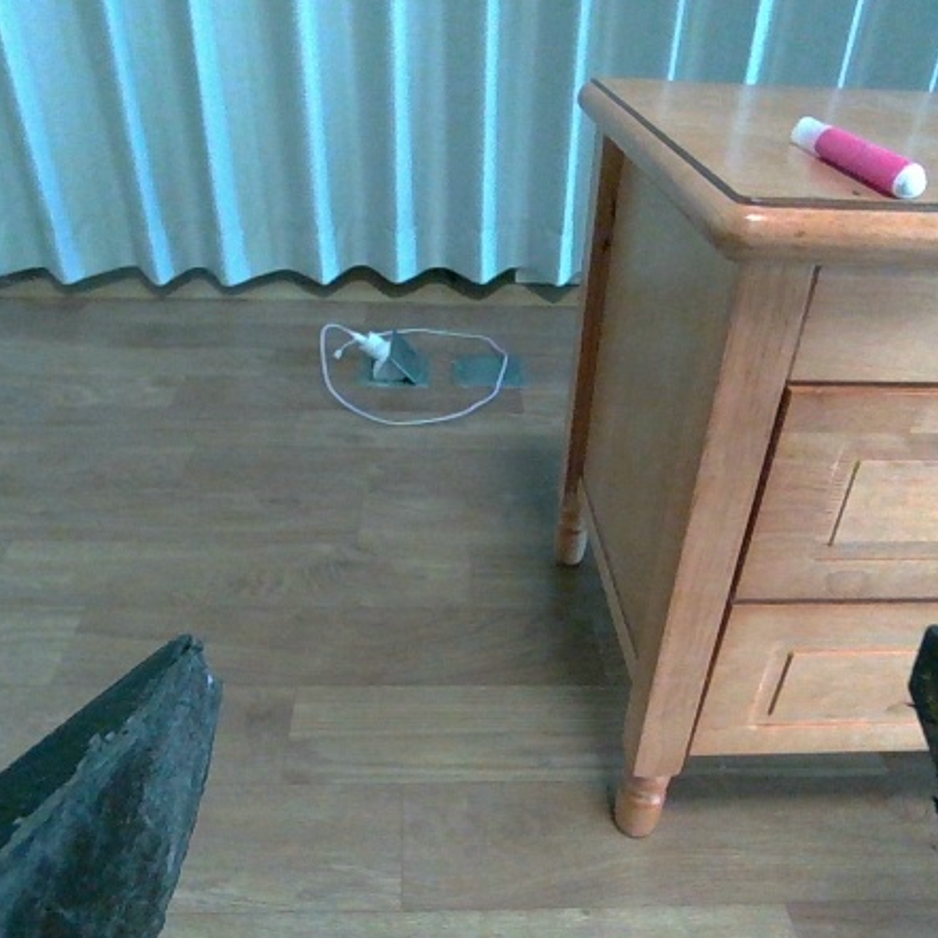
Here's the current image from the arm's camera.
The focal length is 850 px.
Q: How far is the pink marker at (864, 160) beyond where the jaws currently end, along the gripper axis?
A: 37.0 centimeters
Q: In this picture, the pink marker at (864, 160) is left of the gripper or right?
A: Right
